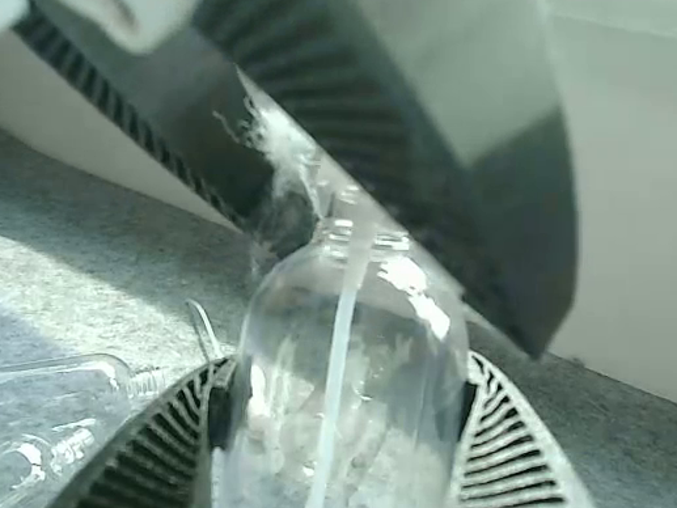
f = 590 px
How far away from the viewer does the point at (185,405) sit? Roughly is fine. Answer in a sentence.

The point at (185,405) has a depth from the camera of 4 inches.

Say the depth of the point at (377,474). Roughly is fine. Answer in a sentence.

The depth of the point at (377,474) is 4 inches.

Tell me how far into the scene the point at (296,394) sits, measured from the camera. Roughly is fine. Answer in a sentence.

Relative to the camera, the point at (296,394) sits at a depth of 4 inches.

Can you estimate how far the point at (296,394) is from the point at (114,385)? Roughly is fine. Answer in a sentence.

As the crow flies, the point at (114,385) to the point at (296,394) is 11 inches.

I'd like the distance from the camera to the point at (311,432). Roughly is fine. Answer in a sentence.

Along the camera's viewing axis, the point at (311,432) is 4 inches out.

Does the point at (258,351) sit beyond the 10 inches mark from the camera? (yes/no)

no

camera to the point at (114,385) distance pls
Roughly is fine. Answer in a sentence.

Along the camera's viewing axis, the point at (114,385) is 13 inches out.

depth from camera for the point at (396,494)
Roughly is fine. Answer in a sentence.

The distance between the lens and the point at (396,494) is 4 inches.

